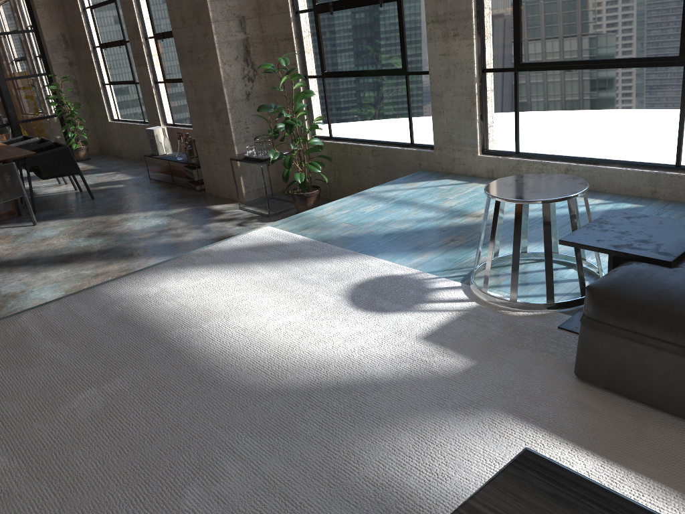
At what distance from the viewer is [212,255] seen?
3.75 m

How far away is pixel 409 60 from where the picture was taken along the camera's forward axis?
5.04 meters

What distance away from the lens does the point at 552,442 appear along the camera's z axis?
5.91 ft

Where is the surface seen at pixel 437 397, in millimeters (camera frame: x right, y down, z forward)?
(331, 492, 2073)

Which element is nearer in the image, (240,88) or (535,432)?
(535,432)

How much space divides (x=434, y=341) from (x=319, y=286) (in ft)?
2.80

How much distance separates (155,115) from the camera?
9140 mm

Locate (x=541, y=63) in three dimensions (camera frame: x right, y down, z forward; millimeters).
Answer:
(1386, -1349, 4132)

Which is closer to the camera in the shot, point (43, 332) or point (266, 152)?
point (43, 332)

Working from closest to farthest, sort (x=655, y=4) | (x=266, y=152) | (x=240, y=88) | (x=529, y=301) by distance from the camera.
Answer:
(x=529, y=301) < (x=655, y=4) < (x=266, y=152) < (x=240, y=88)

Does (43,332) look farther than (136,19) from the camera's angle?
No

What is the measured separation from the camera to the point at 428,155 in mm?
5127

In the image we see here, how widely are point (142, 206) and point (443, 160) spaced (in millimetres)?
3854

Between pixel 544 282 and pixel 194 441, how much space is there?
176cm

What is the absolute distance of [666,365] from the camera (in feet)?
5.92

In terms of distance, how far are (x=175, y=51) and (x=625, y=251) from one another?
24.4ft

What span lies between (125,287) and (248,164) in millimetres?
3418

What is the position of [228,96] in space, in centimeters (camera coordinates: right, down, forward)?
(-121, -171, 630)

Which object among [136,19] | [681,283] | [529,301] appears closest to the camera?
[681,283]

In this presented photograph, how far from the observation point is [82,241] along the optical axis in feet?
19.8

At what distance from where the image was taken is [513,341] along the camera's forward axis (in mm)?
2367

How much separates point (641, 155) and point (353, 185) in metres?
2.86

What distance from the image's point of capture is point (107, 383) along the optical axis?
2431mm
